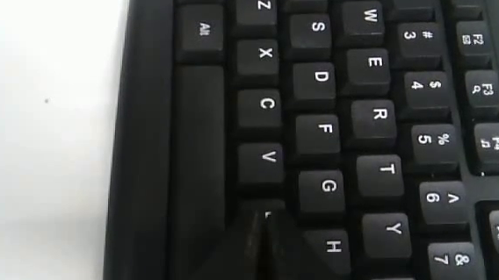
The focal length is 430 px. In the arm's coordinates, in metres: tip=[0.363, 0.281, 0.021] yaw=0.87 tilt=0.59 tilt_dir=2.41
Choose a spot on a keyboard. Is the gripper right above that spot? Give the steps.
Keyboard: pixel (343, 89)
Going straight down, the gripper lands at: (261, 262)
Gap right in the picture ≈ 0.028 m
Gap up in the picture ≈ 0.057 m
Picture right, in the arm's axes = (cos(yaw), sin(yaw)) = (cos(0.87), sin(0.87)) = (0.645, 0.764)
Picture up, in the arm's axes = (-sin(yaw), cos(yaw)) = (-0.764, 0.645)
Move = gap right × picture right + gap up × picture up = 0.028 × (0.645, 0.764) + 0.057 × (-0.764, 0.645) = (-0.025, 0.058) m
New position = tip + move = (0.363, 0.281) + (-0.025, 0.058) = (0.338, 0.339) m
Length of the move = √((-0.025)² + 0.058²) = 0.063 m
Lined up (within 0.02 m)? 0.063 ≥ 0.02, so no
